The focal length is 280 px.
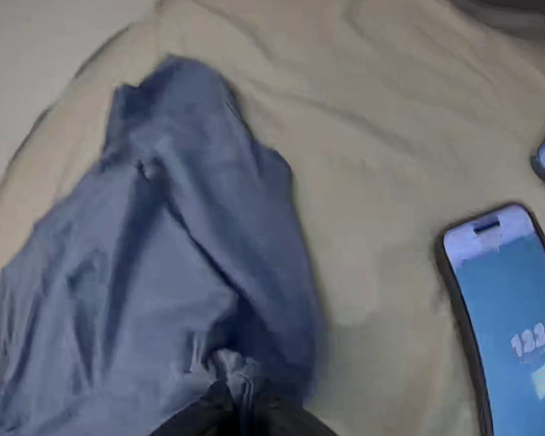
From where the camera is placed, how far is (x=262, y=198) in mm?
206

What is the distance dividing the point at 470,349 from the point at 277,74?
29.3 cm

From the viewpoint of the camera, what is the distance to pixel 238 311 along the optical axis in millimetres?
166

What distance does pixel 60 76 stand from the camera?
943 millimetres

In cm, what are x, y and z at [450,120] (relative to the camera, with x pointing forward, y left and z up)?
(18.1, -13.3, 7.7)

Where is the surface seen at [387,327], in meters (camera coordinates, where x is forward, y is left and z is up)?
(0.145, -0.067, -0.060)

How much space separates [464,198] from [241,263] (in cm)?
15.2

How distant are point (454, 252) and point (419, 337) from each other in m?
0.053

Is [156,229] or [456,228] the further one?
[156,229]

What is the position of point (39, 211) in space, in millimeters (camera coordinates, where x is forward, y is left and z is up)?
(485, 509, 39)

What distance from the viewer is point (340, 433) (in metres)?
0.125

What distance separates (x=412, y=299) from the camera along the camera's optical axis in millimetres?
146

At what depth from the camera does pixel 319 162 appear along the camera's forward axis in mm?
212

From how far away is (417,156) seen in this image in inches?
7.13

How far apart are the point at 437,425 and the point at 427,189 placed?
141mm

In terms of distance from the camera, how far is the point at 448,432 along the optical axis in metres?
0.103

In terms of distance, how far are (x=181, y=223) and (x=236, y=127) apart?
10.4 centimetres

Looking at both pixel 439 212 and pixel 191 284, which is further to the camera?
pixel 191 284

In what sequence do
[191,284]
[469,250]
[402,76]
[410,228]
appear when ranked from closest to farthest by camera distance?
1. [469,250]
2. [410,228]
3. [191,284]
4. [402,76]

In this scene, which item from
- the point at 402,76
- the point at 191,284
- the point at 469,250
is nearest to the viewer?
the point at 469,250

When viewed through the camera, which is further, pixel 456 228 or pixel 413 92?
pixel 413 92

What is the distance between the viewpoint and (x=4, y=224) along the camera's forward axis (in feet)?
2.268

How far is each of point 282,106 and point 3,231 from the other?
101.1 cm
